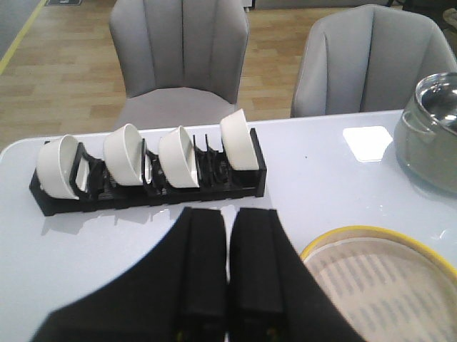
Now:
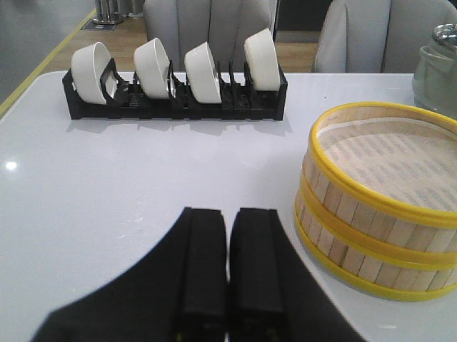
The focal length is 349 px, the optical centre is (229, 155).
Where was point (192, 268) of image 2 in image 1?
on the gripper
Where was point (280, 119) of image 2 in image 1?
[262, 195]
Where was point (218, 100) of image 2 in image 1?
[196, 185]
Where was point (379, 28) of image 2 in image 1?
[360, 53]
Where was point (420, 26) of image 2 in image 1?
[402, 49]
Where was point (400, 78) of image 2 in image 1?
[383, 116]
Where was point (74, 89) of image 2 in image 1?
[42, 189]
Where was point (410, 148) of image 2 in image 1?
[390, 276]
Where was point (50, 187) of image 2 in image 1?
[30, 323]
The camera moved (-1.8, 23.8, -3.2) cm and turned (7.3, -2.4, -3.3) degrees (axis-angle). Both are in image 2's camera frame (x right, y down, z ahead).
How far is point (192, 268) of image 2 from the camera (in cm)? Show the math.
Match in image 1: it moves with the camera, so can't triangulate
Depth by eye ≈ 8.4 cm
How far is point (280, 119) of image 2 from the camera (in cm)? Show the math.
Match in image 1: (262, 195)
Lens distortion: small
With the camera's turn undone = (262, 195) rotated by (-7.3, 2.4, 3.3) degrees = (274, 244)
Parallax in y = 244 - 119 = 125 px
Pixels from centre = 244 - 155 = 89 px
Depth = (focal length · move down - pixels from centre · move ahead) / parallax = (349 · 23.8 - 89 · (-3.2)) / 125 = (8306.2 - (-284.8)) / 125 = 8591 / 125 = 68.7 cm
